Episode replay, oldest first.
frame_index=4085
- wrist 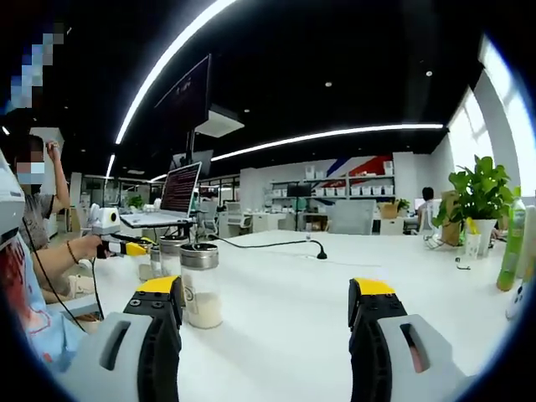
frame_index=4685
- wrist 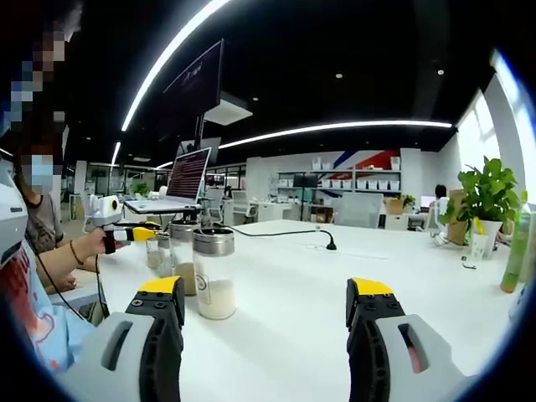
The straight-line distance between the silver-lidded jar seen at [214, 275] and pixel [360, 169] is 5.28m.
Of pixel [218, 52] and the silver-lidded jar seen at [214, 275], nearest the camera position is the silver-lidded jar seen at [214, 275].
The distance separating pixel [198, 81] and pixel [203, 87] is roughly 0.07m.
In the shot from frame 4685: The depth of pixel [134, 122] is 3.10m.
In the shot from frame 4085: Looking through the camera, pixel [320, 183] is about 5.37m away.
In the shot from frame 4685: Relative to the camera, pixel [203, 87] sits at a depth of 0.58m.
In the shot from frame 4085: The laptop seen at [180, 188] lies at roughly 0.75m from the camera.
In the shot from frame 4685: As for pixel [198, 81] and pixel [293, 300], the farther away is pixel [198, 81].
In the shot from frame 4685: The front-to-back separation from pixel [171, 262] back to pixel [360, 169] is 4.32m.
